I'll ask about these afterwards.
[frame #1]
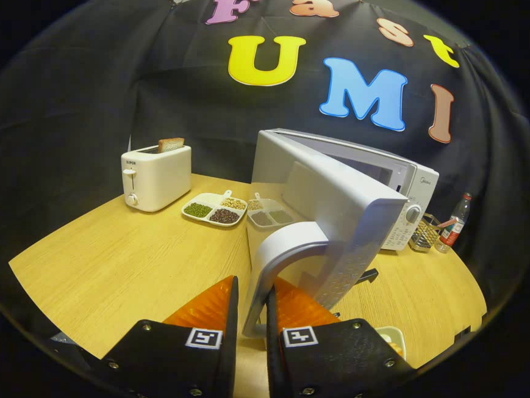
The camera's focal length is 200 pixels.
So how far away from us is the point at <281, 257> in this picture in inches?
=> roughly 4.2 in
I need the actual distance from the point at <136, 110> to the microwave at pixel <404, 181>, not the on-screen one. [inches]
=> roughly 42.2 in
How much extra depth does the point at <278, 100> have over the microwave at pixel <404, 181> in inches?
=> roughly 12.5 in
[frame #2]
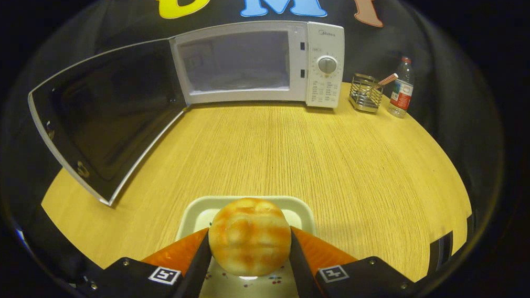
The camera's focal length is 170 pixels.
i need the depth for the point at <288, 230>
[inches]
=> roughly 4.6 in
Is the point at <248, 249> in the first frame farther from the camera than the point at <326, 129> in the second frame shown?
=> yep
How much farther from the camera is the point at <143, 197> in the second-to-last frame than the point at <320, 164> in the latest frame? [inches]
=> 6.8 in
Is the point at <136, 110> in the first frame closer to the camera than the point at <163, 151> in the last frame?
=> nope
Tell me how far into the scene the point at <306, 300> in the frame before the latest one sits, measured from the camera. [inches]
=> roughly 4.1 in
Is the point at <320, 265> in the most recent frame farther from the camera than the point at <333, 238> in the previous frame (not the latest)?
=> nope
